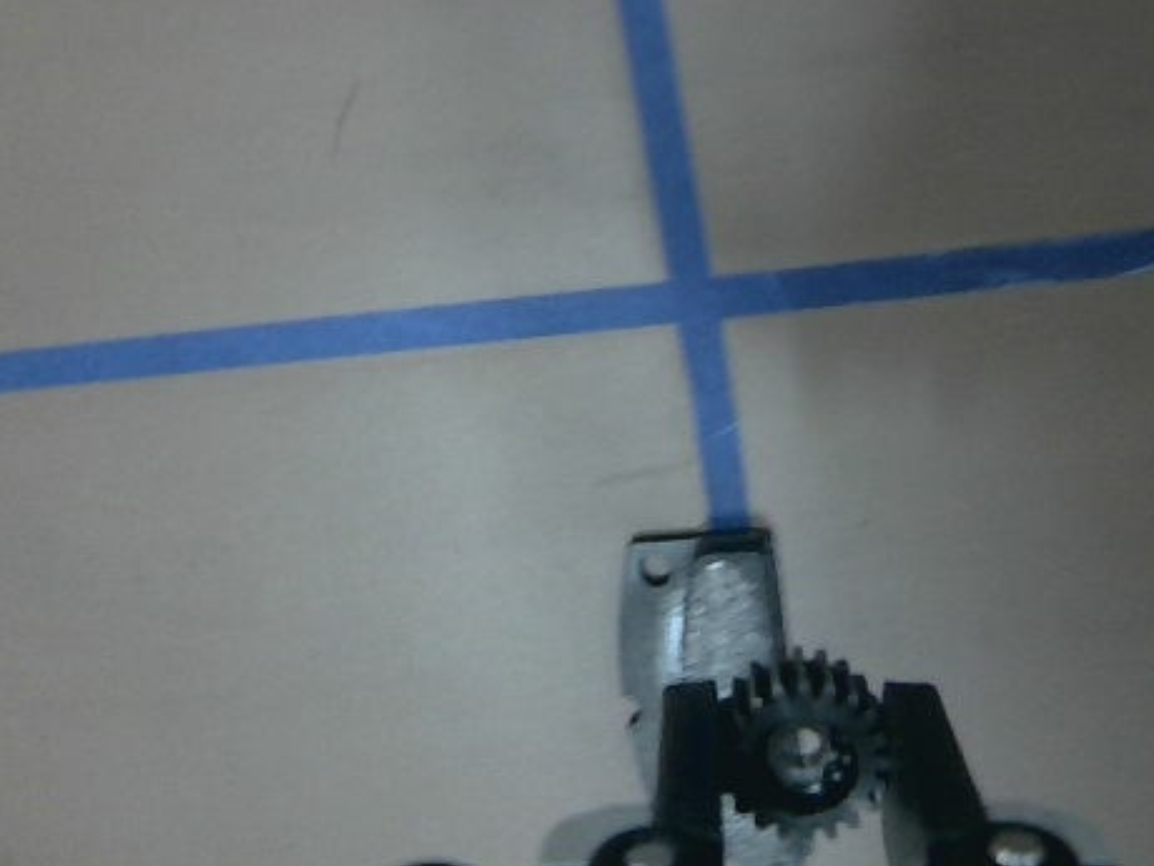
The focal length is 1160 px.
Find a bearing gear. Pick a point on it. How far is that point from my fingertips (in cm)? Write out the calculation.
Where the fingertips would meet: at (799, 755), depth ~ 16.0 cm
Bearing gear: at (811, 736), depth ~ 14.4 cm
Ahead = object depth - fingertip depth = 14.4 - 16.0 = -1.6 cm
Right of the fingertips ~ 0.0 cm
Down from the fingertips ~ -0.8 cm
Distance = sqrt(ahead**2 + right**2 + down**2) = sqrt((-1.6)**2 + 0.0**2 + (-0.8)**2) = 1.8 cm
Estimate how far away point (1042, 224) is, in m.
0.248
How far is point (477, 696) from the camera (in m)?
0.281
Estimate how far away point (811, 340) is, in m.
0.256
